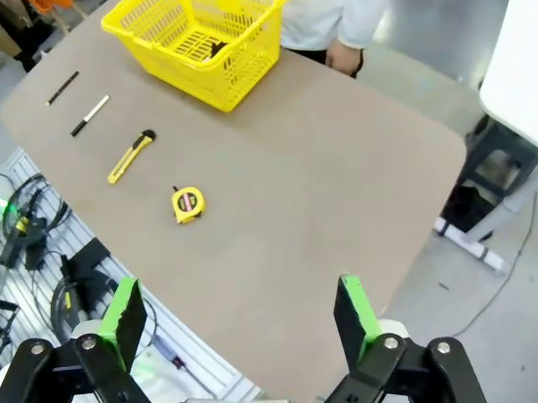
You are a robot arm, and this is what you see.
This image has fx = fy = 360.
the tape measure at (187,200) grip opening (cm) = 6.1
